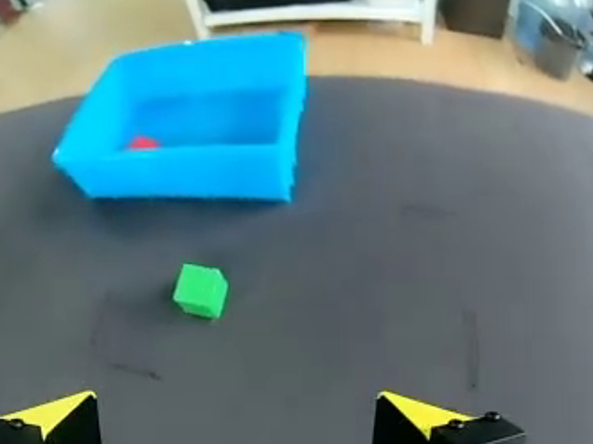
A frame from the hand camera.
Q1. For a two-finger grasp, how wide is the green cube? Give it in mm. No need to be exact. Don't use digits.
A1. thirty-seven millimetres

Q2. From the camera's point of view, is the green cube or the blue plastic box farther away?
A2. the blue plastic box

